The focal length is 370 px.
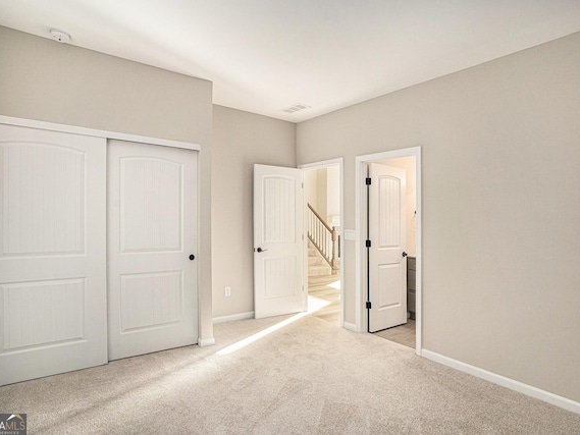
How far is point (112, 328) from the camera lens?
10.9 feet

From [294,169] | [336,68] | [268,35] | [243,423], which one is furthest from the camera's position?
[294,169]

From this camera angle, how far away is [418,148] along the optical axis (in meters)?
3.68

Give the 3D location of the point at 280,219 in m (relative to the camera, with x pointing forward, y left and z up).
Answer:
(5.02, 0.13, -0.03)

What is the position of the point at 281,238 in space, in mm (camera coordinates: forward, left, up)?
(5027, 113, -294)

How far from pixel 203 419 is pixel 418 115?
3276mm

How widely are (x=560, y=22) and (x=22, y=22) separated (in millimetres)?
3880

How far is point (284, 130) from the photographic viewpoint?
17.2 ft

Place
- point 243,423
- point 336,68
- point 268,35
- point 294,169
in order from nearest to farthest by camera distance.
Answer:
point 243,423 < point 268,35 < point 336,68 < point 294,169

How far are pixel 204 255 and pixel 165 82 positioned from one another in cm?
176

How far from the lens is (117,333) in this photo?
11.0ft

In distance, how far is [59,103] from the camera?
301 cm

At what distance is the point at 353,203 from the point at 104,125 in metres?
2.78

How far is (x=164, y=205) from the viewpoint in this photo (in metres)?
3.60

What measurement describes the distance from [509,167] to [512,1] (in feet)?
4.05

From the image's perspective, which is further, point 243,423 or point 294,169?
point 294,169

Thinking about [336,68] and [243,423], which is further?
[336,68]

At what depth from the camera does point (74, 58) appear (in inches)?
121

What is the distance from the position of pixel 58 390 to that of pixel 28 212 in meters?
1.40

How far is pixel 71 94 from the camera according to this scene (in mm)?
3064

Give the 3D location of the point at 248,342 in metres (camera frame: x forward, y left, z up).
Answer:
(3.89, 0.45, -1.34)

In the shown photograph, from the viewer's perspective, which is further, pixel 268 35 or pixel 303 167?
pixel 303 167

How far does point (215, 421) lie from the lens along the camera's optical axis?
2387 mm
